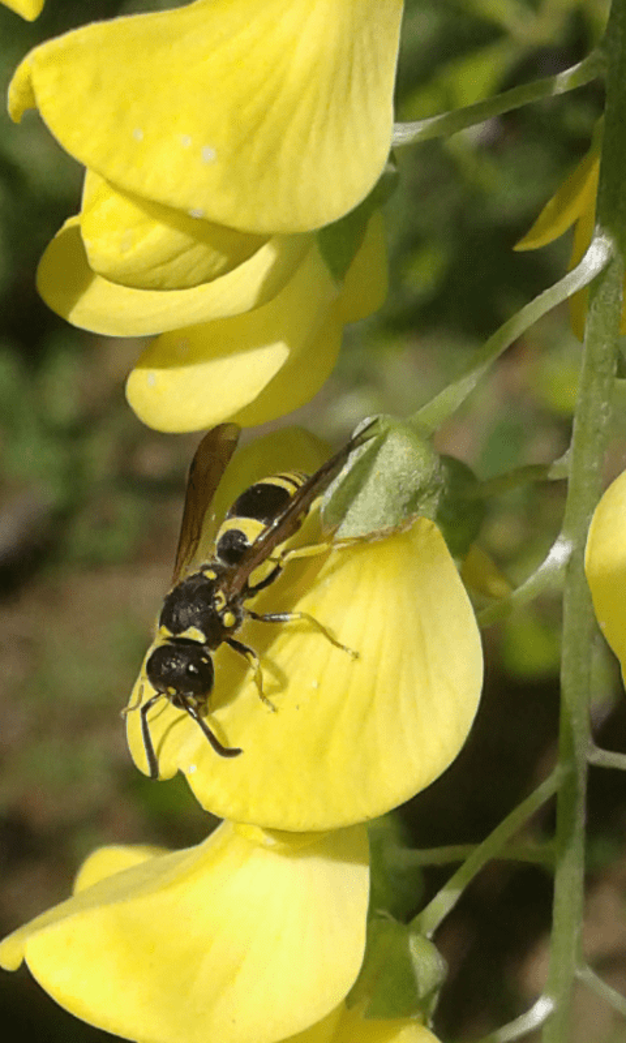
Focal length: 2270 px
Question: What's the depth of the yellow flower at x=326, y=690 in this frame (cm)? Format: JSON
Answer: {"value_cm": 10.4}

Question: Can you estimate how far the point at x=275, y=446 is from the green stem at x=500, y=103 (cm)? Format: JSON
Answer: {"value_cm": 2.4}

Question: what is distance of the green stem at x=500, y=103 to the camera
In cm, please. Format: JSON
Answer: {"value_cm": 10.7}

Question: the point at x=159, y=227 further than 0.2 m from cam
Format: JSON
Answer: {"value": false}

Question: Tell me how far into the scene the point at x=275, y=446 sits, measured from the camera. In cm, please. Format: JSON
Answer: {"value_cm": 12.3}

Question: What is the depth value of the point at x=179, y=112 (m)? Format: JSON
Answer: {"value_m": 0.093}

